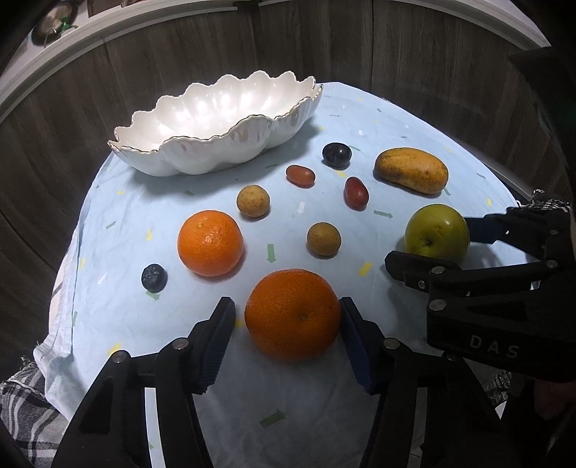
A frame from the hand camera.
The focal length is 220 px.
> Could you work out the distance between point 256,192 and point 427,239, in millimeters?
124 millimeters
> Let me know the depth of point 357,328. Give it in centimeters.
8.5 centimeters
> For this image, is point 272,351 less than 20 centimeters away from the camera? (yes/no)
yes
